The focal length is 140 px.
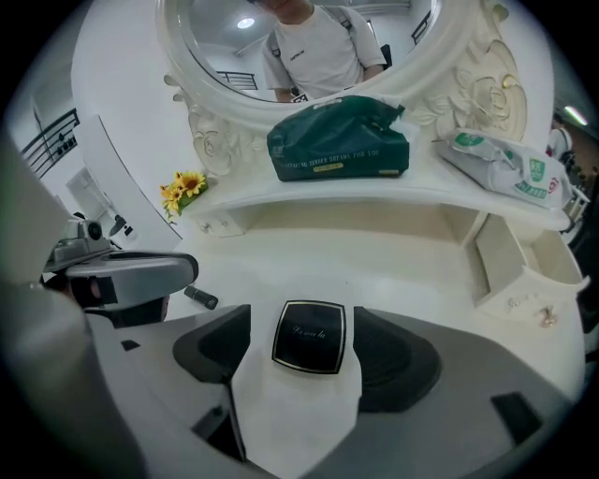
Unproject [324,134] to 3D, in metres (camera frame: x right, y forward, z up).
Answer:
(0.024, 0.127, 0.110)

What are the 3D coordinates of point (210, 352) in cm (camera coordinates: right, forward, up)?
(-3.7, 4.3, -4.7)

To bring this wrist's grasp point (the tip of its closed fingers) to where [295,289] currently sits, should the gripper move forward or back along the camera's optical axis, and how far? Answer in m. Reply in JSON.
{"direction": "forward", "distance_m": 0.067}

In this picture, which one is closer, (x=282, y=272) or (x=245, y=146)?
(x=282, y=272)

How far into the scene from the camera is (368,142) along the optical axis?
11.0cm

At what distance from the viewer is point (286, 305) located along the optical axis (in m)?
0.14

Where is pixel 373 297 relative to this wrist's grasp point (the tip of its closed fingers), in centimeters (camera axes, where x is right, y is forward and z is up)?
(8.7, 3.2, -1.0)

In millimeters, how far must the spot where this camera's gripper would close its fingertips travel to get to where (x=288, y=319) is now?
34

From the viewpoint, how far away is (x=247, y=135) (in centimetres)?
23.0

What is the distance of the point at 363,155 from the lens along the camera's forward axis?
11.6 cm

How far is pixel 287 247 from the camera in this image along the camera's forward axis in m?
0.23

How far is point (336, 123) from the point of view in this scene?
0.12m

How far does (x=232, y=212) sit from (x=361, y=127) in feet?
0.83

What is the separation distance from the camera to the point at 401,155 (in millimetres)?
102

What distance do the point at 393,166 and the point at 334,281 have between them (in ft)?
0.46

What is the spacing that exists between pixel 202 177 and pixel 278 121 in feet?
0.93

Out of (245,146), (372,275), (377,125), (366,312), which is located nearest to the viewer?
(366,312)

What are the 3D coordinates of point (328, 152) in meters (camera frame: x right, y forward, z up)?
(0.028, 0.130, 0.089)

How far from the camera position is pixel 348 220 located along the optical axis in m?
0.23

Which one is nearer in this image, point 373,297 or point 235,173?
point 373,297

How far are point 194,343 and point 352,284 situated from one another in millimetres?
156

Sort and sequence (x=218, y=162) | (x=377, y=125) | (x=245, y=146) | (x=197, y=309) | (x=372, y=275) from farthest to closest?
(x=218, y=162), (x=245, y=146), (x=197, y=309), (x=372, y=275), (x=377, y=125)

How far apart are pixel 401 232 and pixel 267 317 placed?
21.8 cm

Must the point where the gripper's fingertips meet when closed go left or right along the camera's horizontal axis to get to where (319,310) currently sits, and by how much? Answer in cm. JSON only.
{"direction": "right", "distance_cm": 2.5}

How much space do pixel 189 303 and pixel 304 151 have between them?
1.003ft

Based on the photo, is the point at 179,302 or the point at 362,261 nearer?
the point at 362,261

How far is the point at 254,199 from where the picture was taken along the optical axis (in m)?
0.19
